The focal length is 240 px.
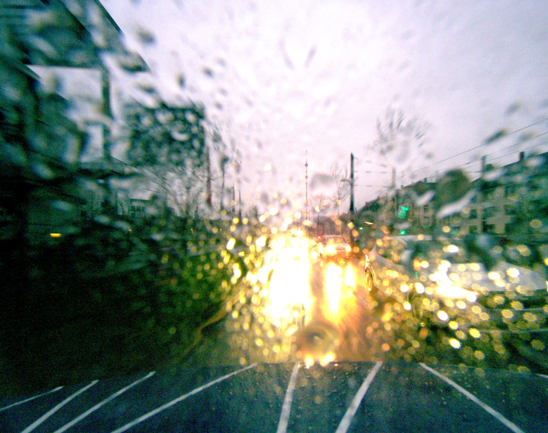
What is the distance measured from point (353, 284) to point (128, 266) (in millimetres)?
12713

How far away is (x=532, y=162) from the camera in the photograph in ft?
121

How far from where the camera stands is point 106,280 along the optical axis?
28.7 feet

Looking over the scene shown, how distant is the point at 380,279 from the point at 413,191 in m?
74.6

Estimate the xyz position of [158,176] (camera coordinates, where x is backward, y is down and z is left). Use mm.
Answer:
(-6040, -889, 2595)

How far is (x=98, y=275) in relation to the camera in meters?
11.1

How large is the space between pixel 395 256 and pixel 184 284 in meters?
6.10

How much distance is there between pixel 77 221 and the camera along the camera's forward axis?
18348 millimetres

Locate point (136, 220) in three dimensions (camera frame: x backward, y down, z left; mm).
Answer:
(-70320, 1451, 36614)

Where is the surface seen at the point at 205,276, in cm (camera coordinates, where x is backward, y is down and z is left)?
(-928, 229, 251)

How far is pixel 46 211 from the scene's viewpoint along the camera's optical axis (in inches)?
637

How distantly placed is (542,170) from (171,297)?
164 feet

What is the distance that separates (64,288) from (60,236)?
1091 cm

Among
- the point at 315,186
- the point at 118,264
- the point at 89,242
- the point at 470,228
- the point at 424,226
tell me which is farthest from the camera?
the point at 424,226

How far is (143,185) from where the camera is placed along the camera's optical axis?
13.5m

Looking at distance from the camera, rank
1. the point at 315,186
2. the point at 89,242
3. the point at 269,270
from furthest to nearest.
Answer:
the point at 315,186, the point at 89,242, the point at 269,270

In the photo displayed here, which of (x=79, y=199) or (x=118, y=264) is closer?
(x=118, y=264)

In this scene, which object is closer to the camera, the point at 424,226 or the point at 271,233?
the point at 271,233

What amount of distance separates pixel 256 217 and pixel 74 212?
38586mm

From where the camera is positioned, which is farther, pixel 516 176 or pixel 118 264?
pixel 516 176

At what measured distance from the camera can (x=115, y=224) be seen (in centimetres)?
1922

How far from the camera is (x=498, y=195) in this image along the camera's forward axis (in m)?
39.1

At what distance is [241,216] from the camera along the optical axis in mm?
34123
